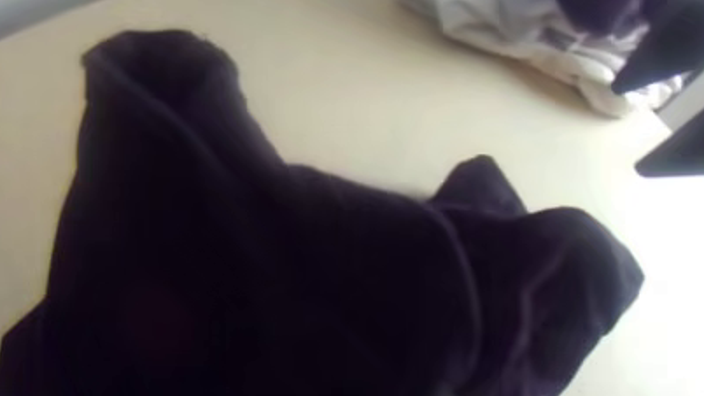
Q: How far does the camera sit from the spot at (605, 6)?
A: 51.3 cm.
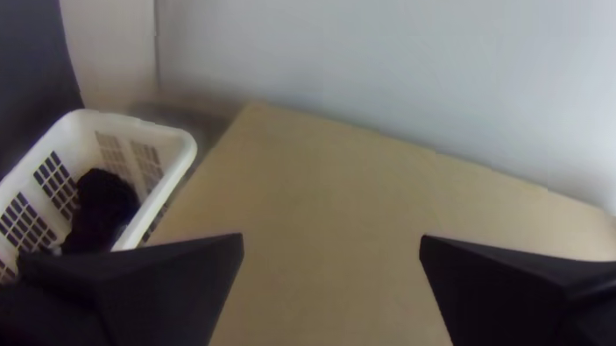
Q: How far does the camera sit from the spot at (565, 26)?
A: 36.1 cm.
